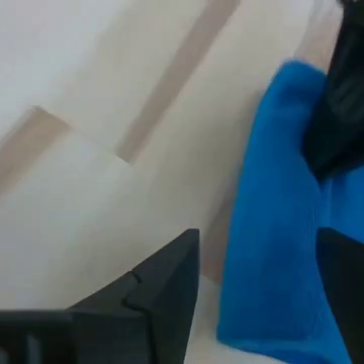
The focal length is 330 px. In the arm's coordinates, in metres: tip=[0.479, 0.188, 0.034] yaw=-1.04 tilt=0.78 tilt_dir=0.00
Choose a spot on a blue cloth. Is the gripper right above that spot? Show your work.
Blue cloth: pixel (277, 263)
Spot straight below the gripper: (205, 250)
Offset right in the picture ≈ 0.029 m
Offset up in the picture ≈ -0.006 m
Picture right, in the arm's axes = (cos(yaw), sin(yaw)) = (cos(-1.04), sin(-1.04)) = (0.506, -0.862)
Picture up, in the arm's axes = (-sin(yaw), cos(yaw)) = (0.862, 0.506)
Move = offset right * picture right + offset up * picture up = 0.029 * (0.506, -0.862) + (-0.006) * (0.862, 0.506) = (0.010, -0.028) m
Goal = tip + move = (0.479, 0.188) + (0.010, -0.028) = (0.489, 0.160) m
Length of the move = sqrt(0.010^2 + (-0.028)^2) = 0.030 m
Lined up (within 0.02 m)? 0.030 >= 0.02, so no
